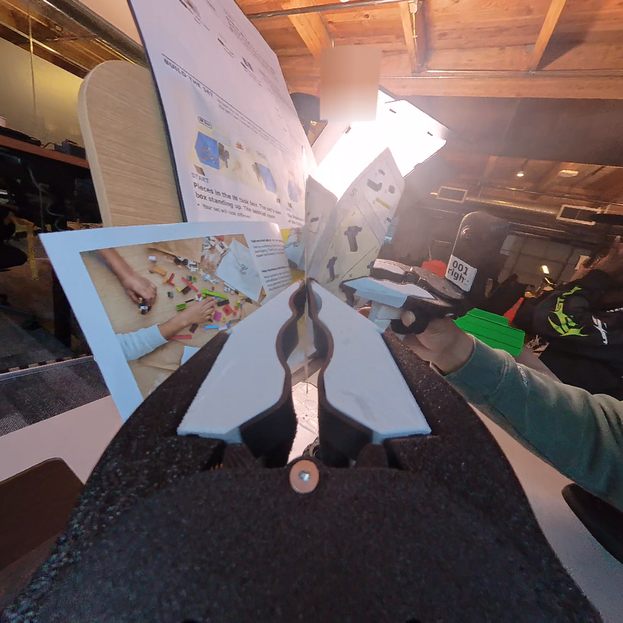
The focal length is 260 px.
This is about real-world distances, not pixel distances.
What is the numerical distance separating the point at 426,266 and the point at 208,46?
3.33 meters

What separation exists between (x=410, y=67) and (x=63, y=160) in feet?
13.47

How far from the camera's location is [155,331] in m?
0.16

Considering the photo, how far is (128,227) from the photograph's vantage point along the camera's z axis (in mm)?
148

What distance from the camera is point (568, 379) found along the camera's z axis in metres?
0.86

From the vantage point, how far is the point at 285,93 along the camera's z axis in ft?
1.32

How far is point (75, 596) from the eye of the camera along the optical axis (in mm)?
38

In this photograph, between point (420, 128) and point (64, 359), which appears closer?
point (420, 128)

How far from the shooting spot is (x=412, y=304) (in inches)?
10.01

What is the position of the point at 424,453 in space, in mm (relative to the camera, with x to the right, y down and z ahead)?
(26, 33, 60)

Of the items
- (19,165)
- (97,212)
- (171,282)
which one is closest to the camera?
(171,282)

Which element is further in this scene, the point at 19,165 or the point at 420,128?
the point at 19,165

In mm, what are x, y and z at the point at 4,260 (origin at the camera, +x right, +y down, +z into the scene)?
(-1668, -279, 1420)

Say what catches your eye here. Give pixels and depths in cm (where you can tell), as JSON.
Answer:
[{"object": "spread page", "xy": [357, 229], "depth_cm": 22.3}, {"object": "bright lamp panel", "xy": [387, 141]}, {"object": "photo sheet", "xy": [168, 286], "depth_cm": 16.3}, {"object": "green box", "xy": [488, 330], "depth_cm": 77.1}, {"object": "large white instruction poster", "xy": [229, 101], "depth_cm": 24.0}]

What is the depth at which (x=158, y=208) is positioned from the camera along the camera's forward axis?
0.545 feet

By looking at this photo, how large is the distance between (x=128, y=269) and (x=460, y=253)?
0.32 metres

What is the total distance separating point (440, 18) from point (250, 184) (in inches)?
167.04

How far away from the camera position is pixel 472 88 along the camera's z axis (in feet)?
10.37
